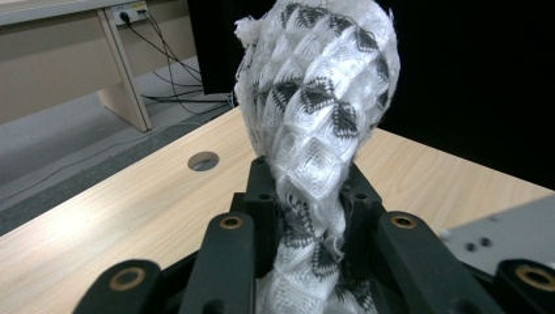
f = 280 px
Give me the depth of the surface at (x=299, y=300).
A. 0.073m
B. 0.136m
A
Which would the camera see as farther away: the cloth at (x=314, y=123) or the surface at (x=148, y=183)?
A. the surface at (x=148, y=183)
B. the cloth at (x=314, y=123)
A
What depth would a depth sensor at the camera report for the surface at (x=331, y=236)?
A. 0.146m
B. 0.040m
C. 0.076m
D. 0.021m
C
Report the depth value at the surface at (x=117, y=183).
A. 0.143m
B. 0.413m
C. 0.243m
B
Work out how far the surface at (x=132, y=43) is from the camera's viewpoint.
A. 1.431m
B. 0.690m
A
